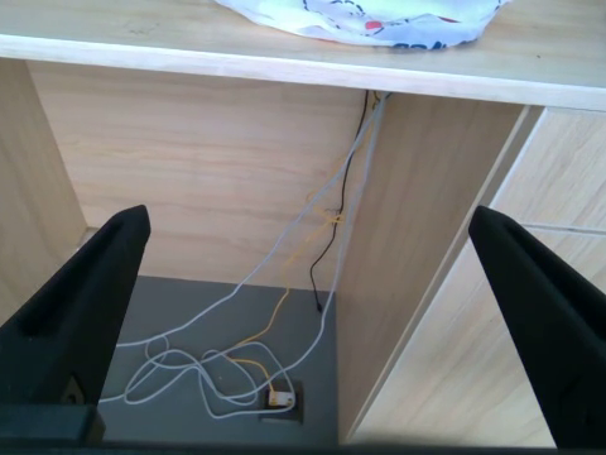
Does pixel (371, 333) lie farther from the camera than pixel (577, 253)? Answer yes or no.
yes

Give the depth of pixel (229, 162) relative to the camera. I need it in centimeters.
approx. 85.7 centimetres

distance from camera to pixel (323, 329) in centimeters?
approx. 106.4 centimetres

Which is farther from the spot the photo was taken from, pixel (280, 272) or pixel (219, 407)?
pixel (280, 272)

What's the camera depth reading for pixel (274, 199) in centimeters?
approx. 92.3 centimetres

